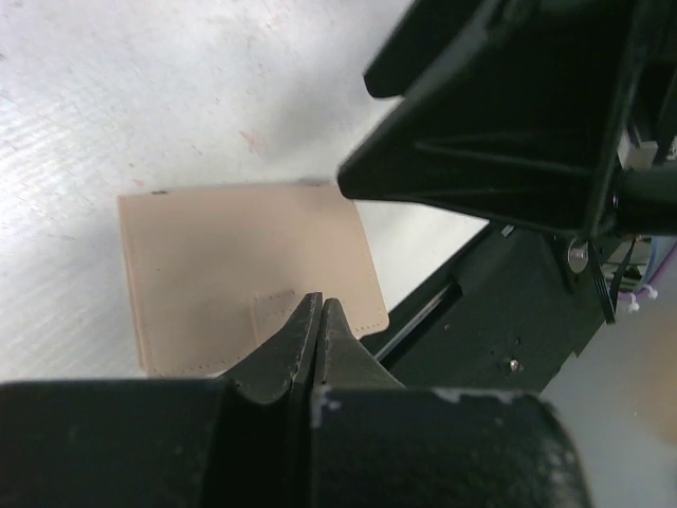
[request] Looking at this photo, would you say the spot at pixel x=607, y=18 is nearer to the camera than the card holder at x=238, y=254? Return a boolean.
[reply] True
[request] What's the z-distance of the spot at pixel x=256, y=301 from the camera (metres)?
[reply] I'd estimate 0.169 metres.
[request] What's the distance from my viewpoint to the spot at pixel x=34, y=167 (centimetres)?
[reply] Close to 15.7 centimetres.
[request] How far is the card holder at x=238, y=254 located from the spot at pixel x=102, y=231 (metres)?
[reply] 0.057 metres or so.
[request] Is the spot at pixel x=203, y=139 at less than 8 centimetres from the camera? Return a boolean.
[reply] False
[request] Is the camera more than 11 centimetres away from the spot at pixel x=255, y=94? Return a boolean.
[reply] True
